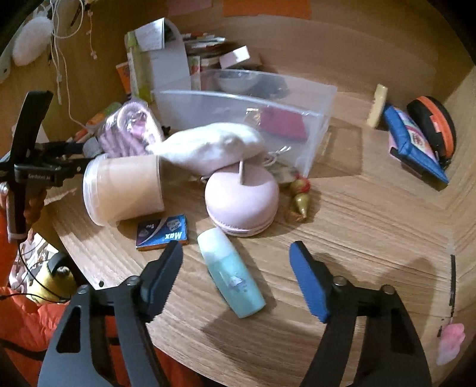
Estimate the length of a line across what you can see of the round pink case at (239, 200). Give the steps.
Real span: about 5.7 cm
Opposite edges: (205, 200), (278, 200)
Span in the image = 278 - 205 = 73 px
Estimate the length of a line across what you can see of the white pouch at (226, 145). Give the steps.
Real span: about 8.6 cm
Opposite edges: (166, 159), (262, 138)
Span in the image = sqrt((262 - 166)^2 + (159 - 138)^2) = 98 px
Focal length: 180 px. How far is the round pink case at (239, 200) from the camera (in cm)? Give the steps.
Distance = focal length * real span / span in the image = 180 * 5.7 / 73 = 14.1 cm
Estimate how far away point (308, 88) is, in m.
0.251
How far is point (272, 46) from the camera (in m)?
0.310
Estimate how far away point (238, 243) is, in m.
0.148
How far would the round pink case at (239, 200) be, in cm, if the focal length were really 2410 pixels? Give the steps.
Distance = focal length * real span / span in the image = 2410 * 5.7 / 73 = 188.2 cm
